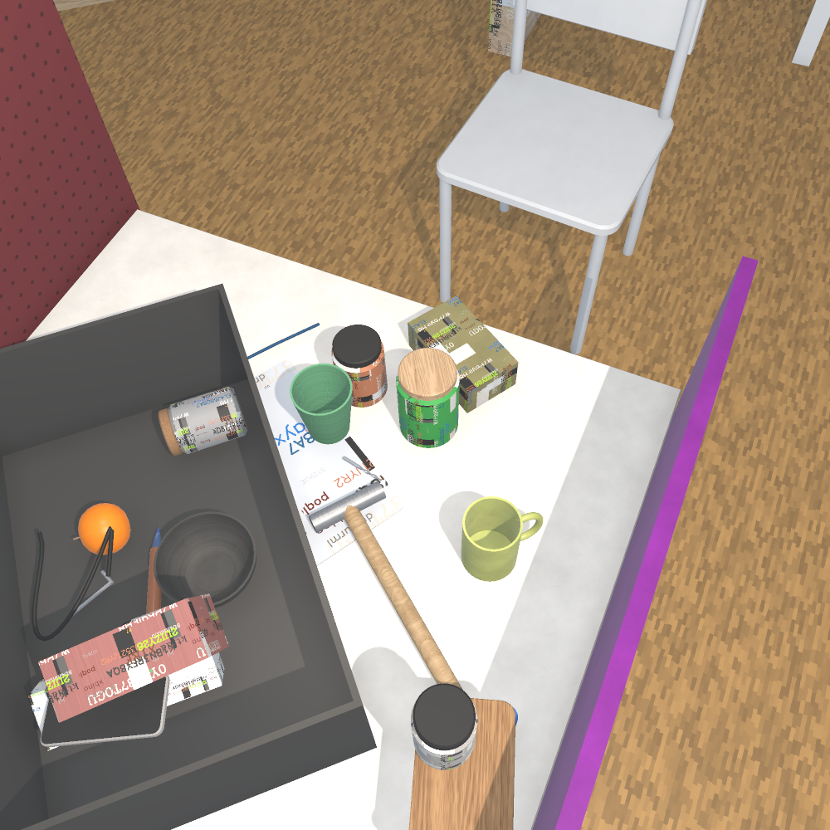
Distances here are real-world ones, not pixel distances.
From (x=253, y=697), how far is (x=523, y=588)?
1.247 feet

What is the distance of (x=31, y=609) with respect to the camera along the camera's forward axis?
45.04 inches

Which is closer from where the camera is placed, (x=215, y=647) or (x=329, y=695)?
(x=215, y=647)

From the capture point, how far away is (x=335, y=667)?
3.580 ft

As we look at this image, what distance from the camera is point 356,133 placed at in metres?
2.661

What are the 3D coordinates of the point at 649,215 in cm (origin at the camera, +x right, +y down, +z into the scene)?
(67.7, -57.6, 243.9)

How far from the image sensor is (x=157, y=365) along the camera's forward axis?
48.53 inches

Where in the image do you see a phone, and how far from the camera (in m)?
[111,719], 0.953 m

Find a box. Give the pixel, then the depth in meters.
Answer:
[133, 656], 0.856 meters

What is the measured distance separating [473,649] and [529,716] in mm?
108

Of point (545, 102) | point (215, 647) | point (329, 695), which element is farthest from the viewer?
point (545, 102)

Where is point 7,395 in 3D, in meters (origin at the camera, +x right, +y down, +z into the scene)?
(-0.565, -0.027, 1.172)

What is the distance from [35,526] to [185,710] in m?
0.360

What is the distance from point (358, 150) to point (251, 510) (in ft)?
5.578

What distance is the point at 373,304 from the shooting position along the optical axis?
1.412 meters

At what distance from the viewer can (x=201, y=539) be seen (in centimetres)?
117.4

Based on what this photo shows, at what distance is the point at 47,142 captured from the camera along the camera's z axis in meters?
1.299

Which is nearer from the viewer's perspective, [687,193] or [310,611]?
[310,611]

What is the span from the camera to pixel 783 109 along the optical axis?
2.663 metres
